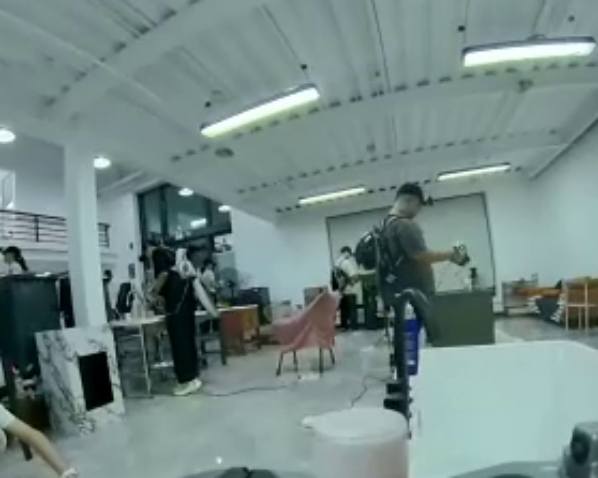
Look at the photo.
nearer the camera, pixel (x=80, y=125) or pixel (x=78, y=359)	pixel (x=78, y=359)
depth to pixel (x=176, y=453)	5 ft
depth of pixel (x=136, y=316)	10 ft
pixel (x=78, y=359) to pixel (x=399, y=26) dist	11 ft
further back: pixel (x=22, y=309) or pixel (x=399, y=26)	pixel (x=399, y=26)
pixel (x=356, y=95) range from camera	11 ft
